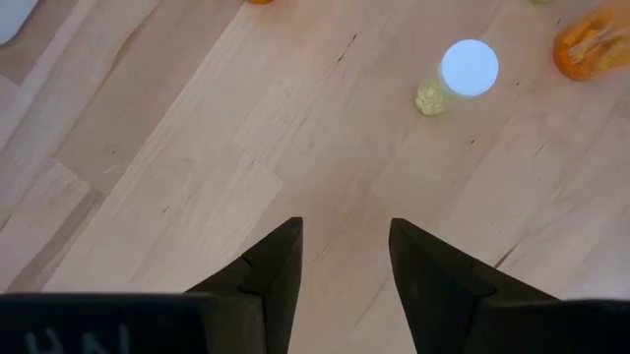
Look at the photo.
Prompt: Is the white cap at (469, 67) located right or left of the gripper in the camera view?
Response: Right.

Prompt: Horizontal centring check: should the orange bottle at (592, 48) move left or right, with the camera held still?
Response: Left.

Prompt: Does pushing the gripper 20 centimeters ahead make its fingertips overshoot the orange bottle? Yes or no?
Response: Yes.

